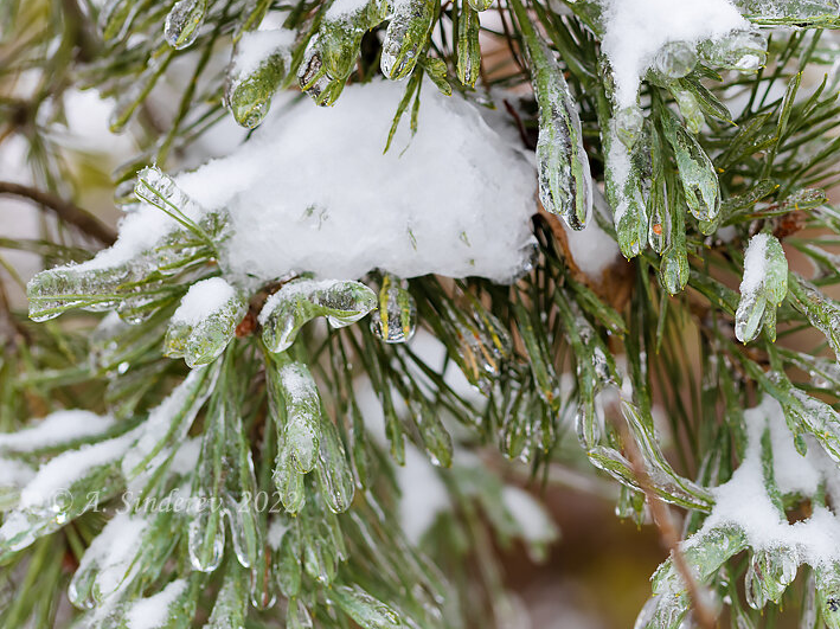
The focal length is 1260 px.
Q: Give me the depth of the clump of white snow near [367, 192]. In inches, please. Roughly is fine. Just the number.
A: 11
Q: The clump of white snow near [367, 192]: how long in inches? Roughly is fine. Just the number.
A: 3
